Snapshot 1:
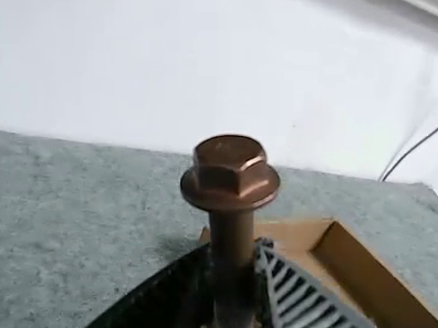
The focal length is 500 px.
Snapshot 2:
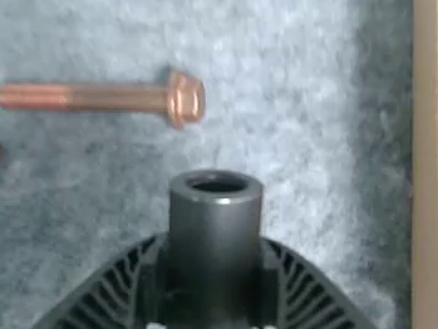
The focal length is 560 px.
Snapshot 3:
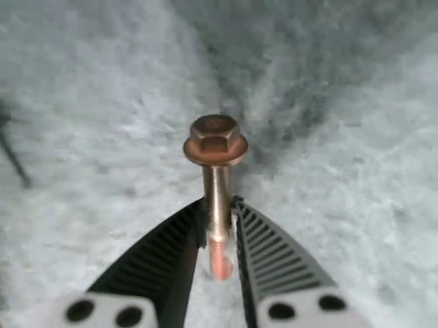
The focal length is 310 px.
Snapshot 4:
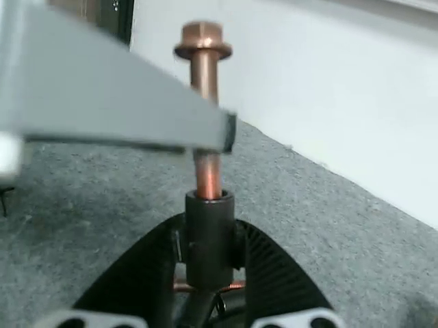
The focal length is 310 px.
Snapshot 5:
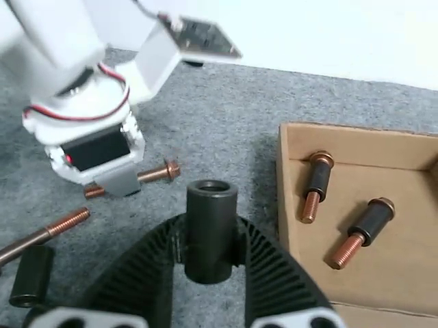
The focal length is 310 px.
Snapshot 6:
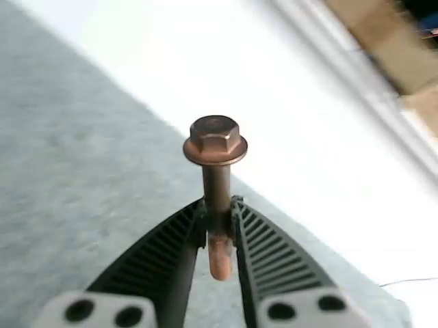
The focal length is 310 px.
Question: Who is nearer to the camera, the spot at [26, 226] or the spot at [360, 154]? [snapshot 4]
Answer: The spot at [26, 226]

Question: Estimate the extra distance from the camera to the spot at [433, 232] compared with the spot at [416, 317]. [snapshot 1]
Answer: 9.3 inches

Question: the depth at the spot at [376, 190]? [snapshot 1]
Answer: 26.9 inches

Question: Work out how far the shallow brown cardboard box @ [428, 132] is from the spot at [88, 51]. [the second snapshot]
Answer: 4.8 inches

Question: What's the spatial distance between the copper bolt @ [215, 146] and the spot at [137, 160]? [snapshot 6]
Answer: 11.9 inches

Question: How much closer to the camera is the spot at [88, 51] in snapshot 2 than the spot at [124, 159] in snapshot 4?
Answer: 6.4 inches

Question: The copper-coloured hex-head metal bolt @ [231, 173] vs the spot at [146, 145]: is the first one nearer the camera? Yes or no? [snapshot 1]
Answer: Yes

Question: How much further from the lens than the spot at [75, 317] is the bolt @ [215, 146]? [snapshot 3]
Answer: 1.1 inches

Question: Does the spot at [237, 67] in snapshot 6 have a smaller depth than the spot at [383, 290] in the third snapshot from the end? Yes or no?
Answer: No

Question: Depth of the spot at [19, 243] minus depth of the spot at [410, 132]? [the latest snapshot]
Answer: -8.8 inches

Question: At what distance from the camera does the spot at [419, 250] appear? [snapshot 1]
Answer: 22.2 inches

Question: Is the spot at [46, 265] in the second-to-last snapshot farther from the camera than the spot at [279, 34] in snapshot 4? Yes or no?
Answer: No

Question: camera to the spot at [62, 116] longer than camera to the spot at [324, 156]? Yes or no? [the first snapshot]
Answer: No

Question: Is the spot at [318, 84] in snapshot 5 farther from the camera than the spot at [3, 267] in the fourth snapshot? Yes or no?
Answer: Yes

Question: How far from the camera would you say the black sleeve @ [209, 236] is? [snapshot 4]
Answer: 4.4 inches

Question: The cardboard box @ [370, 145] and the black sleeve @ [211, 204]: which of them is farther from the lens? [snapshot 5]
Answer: The cardboard box

